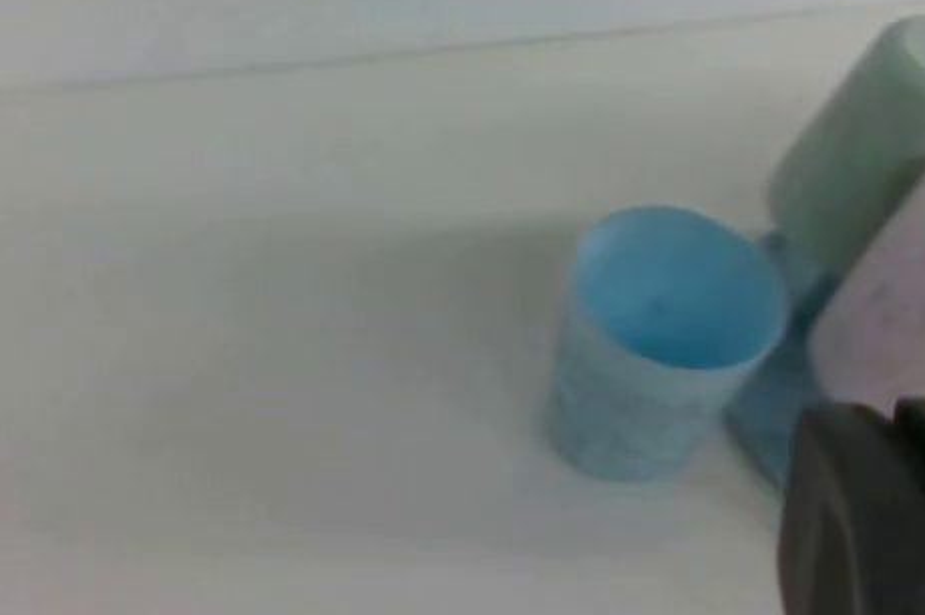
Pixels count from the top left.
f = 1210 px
Report the longest visible dimension of the light blue cup. Tell me briefly.
Answer: About 0.104 meters, I think.
Would a ruler show the light blue cup as wider than 0.2 meters? Return a boolean.
Answer: False
distance from camera to the light blue cup? Tell me briefly.
Answer: I'd say 0.489 meters.
